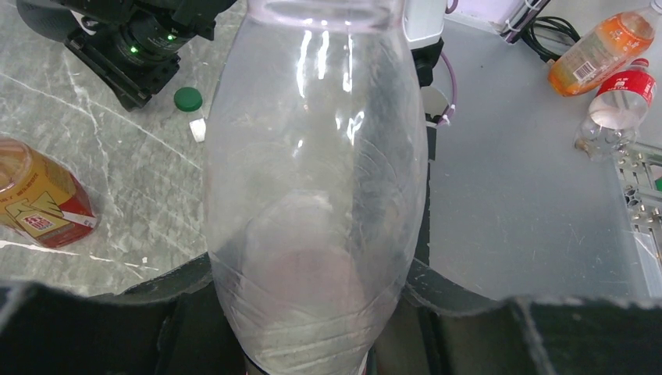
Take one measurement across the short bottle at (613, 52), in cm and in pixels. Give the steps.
True span ≈ 8.7 cm
Edge pixels: (595, 28), (623, 66)
Span in the image = √((623 - 595)² + (66 - 28)²) = 47 px
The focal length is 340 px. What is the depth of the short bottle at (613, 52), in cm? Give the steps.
Distance from the camera = focal length · true span / span in the image = 340 · 8.7 / 47 = 62.9 cm
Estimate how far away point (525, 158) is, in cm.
61.0
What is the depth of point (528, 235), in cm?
54.3
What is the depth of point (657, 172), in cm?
66.4
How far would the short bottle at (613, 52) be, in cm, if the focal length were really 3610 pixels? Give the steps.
Distance from the camera = focal length · true span / span in the image = 3610 · 8.7 / 47 = 668.2 cm
